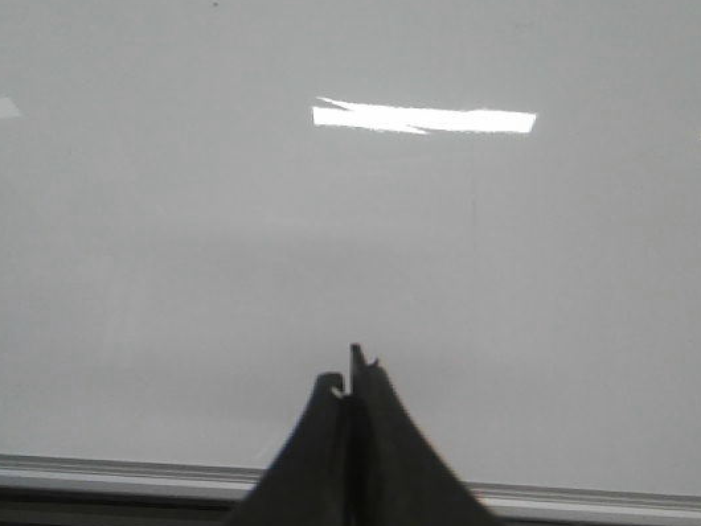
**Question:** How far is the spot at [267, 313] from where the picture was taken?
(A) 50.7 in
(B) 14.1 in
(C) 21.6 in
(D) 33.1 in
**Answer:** B

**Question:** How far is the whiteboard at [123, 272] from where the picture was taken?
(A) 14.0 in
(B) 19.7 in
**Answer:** A

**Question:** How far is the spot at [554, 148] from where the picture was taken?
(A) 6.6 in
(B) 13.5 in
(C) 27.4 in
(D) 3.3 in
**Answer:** B

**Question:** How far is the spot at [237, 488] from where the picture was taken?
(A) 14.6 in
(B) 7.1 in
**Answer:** A

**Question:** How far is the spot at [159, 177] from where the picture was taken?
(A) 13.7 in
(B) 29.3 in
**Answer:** A

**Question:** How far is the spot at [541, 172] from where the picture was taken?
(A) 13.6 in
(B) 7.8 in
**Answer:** A

